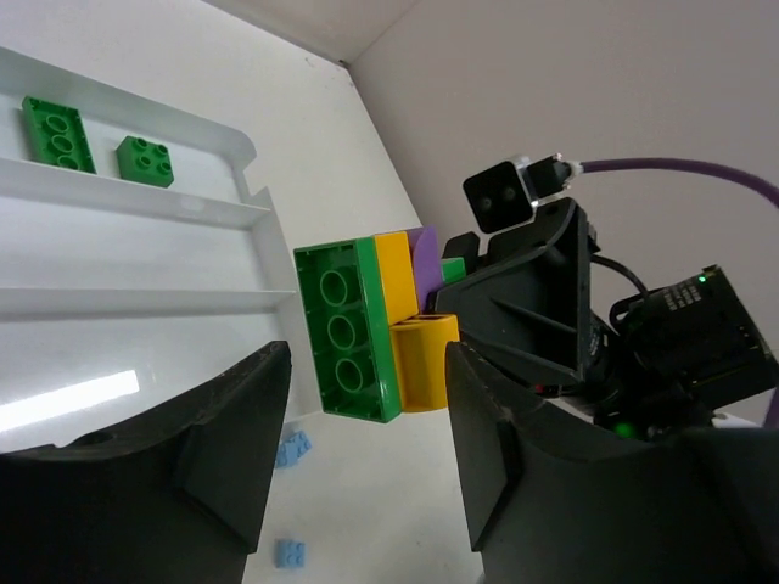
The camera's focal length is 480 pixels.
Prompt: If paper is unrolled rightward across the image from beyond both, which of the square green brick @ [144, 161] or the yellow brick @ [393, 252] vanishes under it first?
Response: the square green brick

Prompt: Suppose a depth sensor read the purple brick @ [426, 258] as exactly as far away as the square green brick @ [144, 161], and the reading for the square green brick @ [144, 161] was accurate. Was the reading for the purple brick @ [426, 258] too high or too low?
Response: too high

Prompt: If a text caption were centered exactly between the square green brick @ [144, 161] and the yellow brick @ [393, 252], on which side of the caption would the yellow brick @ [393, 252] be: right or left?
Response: right

